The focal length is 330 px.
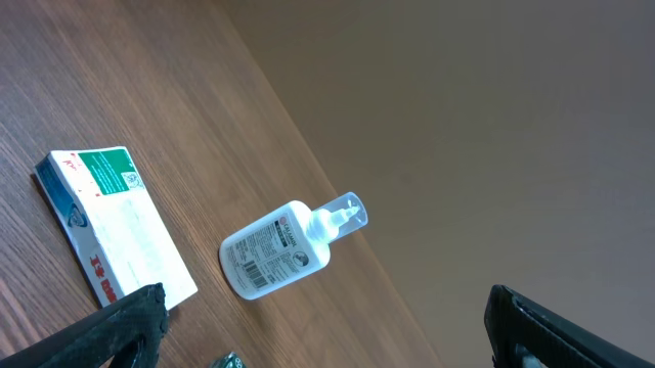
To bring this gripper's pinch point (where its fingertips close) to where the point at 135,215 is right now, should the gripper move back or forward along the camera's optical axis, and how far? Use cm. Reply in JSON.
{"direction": "forward", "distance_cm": 12.9}

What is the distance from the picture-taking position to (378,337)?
1.659 ft

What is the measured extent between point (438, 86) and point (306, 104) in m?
0.233

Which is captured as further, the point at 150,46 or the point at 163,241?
the point at 150,46

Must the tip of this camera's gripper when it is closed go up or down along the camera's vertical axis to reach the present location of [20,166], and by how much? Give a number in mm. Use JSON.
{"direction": "up", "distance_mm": 46}

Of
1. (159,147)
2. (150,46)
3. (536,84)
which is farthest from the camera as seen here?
(536,84)

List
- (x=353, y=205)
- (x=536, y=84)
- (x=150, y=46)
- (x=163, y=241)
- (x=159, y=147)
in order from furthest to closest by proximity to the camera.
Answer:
(x=536, y=84) > (x=150, y=46) > (x=159, y=147) > (x=353, y=205) > (x=163, y=241)

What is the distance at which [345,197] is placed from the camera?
0.887 feet

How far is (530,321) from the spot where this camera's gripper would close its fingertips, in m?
0.051

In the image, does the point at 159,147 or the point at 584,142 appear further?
the point at 584,142

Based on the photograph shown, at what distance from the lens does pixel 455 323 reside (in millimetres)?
655

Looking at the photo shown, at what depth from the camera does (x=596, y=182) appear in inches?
20.53

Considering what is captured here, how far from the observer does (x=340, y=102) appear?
23.54 inches

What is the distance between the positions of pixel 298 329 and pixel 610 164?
529 millimetres

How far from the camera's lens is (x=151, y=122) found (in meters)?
0.320

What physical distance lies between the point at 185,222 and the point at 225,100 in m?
0.221

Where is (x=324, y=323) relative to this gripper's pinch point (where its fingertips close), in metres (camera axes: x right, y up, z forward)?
(-0.004, -0.136, 0.310)

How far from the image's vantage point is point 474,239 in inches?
23.62

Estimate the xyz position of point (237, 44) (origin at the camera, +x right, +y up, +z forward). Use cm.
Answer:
(-16.2, 24.9, 58.6)

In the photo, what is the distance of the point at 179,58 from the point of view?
0.411 m

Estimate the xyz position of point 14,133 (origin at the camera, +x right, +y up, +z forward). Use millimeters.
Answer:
(-203, 33, 213)

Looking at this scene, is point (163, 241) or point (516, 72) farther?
point (516, 72)

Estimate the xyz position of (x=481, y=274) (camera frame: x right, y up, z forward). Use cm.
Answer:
(28.3, -16.6, 61.4)

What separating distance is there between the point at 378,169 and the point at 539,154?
0.264 meters

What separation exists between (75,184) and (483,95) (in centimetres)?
54.1

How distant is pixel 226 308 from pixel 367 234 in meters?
0.400

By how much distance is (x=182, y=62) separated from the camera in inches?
16.23
